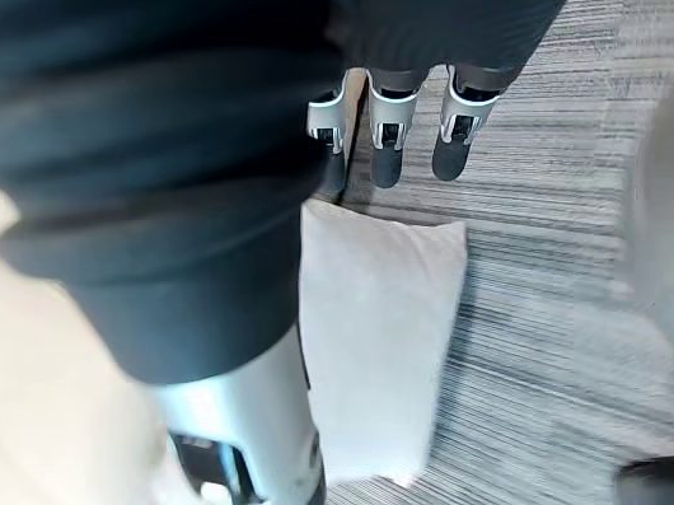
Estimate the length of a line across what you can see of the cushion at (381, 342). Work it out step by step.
Physical span: about 35.1 cm
Opposite edges: (377, 476), (385, 220)
Span in pixels = sqrt((385 - 377)^2 + (476 - 220)^2) = 256 px
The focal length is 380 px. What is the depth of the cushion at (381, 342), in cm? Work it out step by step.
Distance = focal length * physical span / span in pixels = 380 * 35.1 / 256 = 52.1 cm
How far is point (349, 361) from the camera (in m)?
0.460
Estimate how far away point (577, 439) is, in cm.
50.0
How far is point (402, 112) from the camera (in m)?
0.153
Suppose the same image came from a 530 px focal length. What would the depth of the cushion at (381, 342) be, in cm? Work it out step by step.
Distance = focal length * physical span / span in pixels = 530 * 35.1 / 256 = 72.7 cm
